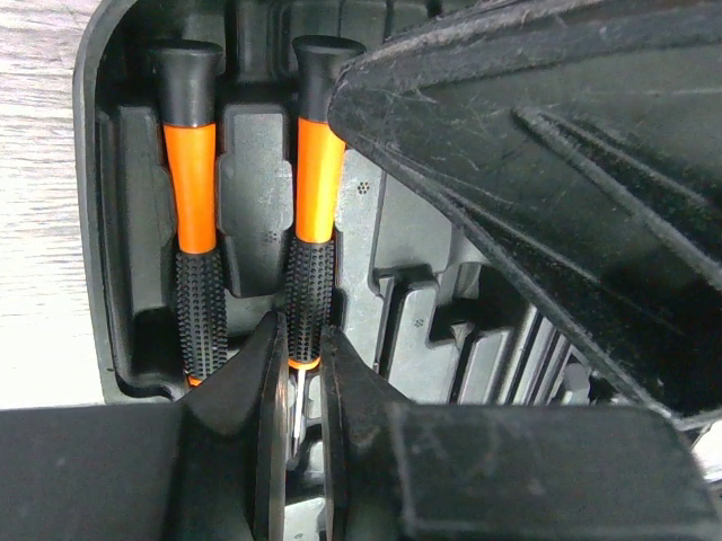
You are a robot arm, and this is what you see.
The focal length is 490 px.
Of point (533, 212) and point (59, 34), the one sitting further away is point (59, 34).
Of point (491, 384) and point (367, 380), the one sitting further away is point (491, 384).
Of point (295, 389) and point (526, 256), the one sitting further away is point (295, 389).
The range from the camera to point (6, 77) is 10.6 cm.
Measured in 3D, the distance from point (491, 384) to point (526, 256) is 12.3 cm.
